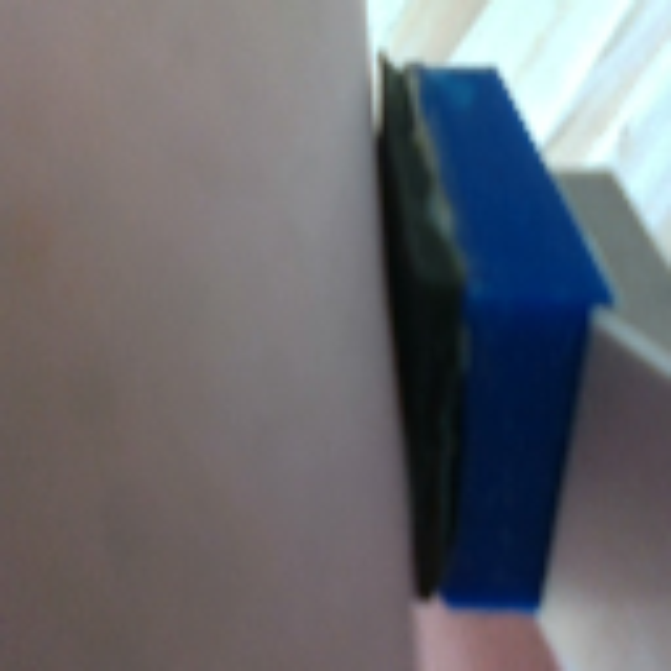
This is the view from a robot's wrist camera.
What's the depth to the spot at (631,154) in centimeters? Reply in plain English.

About 40.9cm.

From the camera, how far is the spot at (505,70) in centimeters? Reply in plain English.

Its depth is about 36.9cm.

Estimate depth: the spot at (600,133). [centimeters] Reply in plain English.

About 39.8cm from the camera.

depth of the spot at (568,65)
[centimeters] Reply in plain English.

It's about 38.1cm away.

